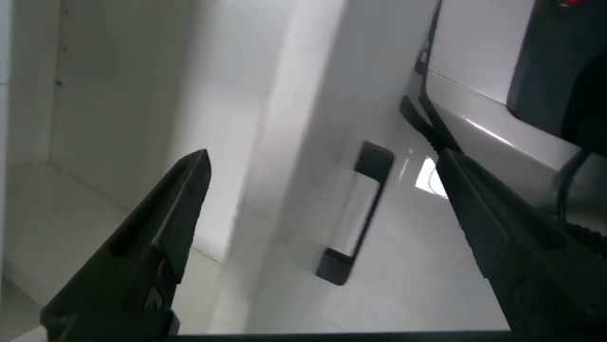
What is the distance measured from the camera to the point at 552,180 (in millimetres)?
375

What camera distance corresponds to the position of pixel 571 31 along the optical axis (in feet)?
1.147

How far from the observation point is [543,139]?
0.373 metres

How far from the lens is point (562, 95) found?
0.359 metres

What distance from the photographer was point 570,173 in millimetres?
366

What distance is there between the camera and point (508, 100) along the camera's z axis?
14.99 inches

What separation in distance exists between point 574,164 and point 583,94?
0.082m

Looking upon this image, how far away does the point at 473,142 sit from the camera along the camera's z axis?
397mm

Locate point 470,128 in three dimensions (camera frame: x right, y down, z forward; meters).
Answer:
(0.220, -0.062, 0.396)

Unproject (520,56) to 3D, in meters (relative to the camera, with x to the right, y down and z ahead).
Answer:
(0.269, -0.147, 0.372)

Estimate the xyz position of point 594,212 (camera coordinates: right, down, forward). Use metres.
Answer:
(0.354, 0.043, 0.365)

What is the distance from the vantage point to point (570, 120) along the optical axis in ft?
1.179

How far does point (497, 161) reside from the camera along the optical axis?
39.3 centimetres

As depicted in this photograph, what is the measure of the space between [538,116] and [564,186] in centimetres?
9.1
